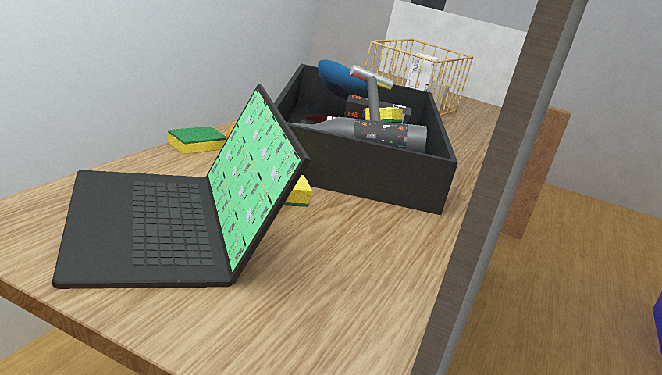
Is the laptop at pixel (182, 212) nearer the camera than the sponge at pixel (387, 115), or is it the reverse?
the laptop

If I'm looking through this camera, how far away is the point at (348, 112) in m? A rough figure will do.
1.5 m

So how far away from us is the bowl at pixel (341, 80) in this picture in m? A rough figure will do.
1.4 m

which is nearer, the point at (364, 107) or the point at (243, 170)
the point at (243, 170)

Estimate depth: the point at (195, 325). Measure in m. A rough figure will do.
0.7 m

